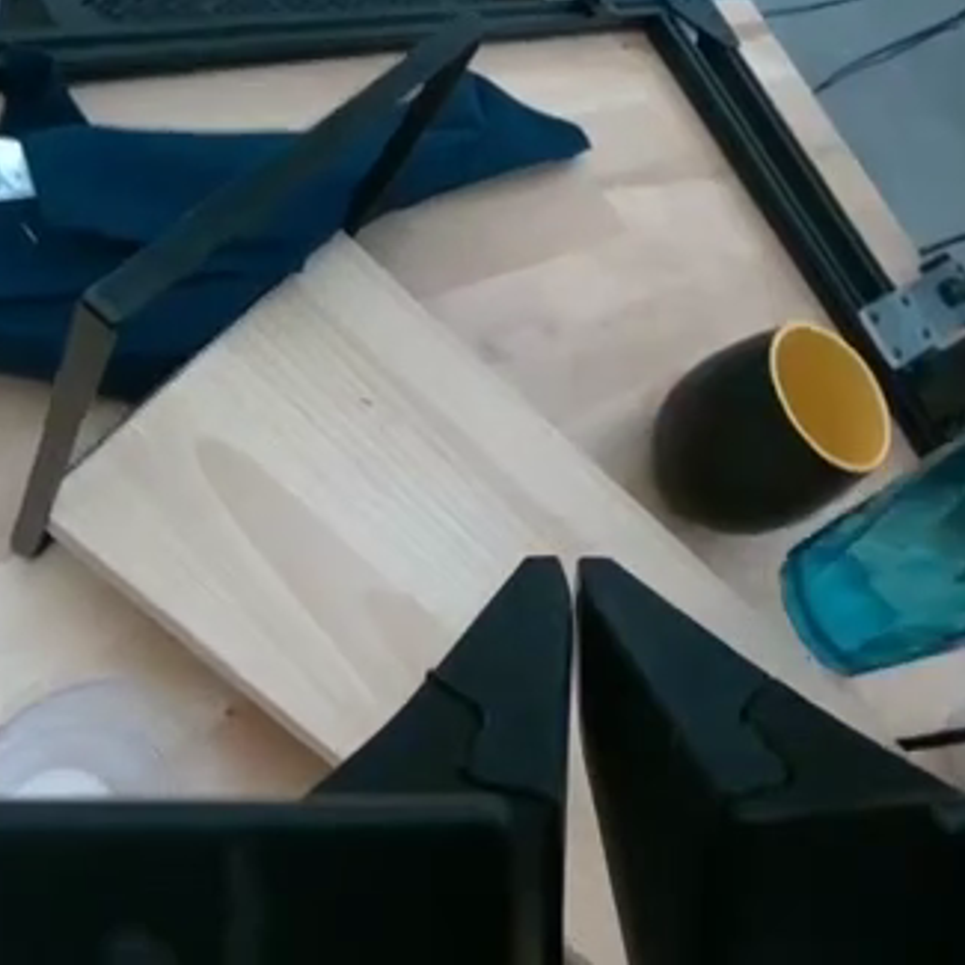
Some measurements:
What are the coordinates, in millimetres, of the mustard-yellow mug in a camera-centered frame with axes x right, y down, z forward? 145, -7, 479
